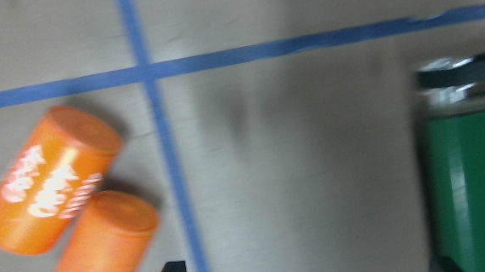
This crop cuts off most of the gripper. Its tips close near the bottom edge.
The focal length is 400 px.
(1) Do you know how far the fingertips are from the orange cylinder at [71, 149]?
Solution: 5.7 inches
